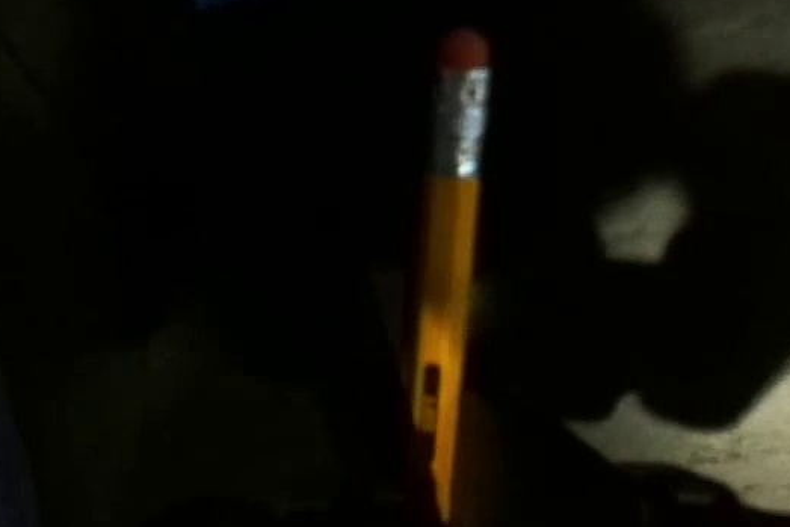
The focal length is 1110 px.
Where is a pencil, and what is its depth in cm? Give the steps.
Position in the image: (447, 245)
Endpoints: (429, 448), (466, 30)
Apparent size = √((466 − 429)² + (448 − 30)²) = 420 px
Actual size ≈ 5.7 cm
Distance = focal length × actual size / apparent size = 1110 × 5.7 / 420 = 15.1 cm
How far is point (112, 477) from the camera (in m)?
0.186
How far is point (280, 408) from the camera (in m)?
0.177
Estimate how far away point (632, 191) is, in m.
0.153
